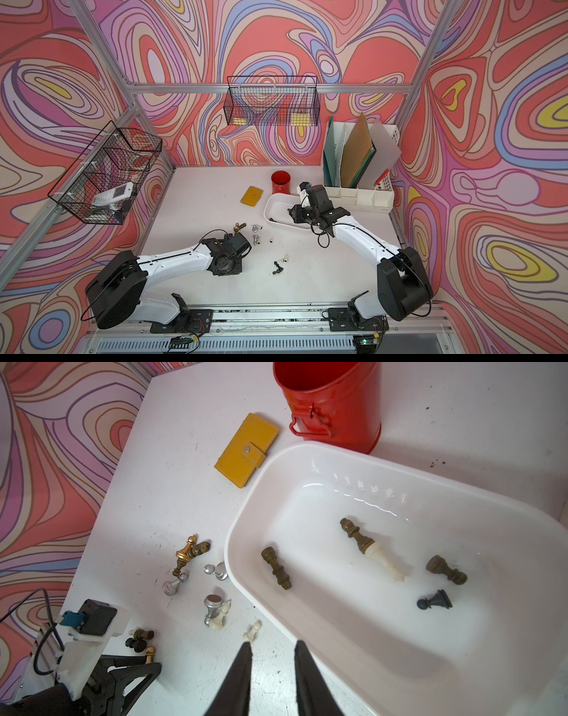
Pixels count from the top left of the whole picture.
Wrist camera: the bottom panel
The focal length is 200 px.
How far apart are the jaw tips and the box near (266,485)? -> Approximately 18.8 cm
